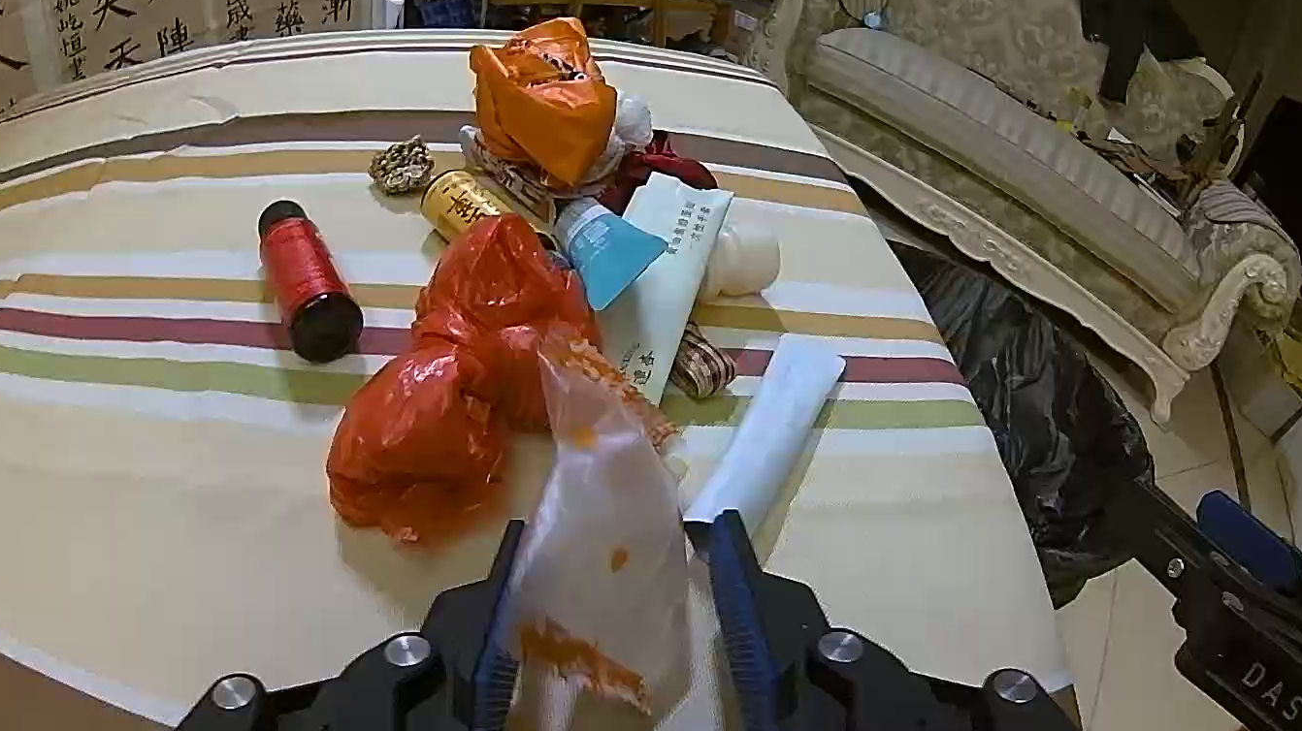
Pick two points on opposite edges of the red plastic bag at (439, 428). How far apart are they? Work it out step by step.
True span ≈ 7.5 cm
Opposite edges: (376, 527), (548, 259)
Apparent span = √((548 - 376)² + (527 - 259)²) = 318 px
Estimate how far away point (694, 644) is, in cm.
12.5
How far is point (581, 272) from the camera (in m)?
0.155
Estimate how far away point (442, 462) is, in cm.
12.3
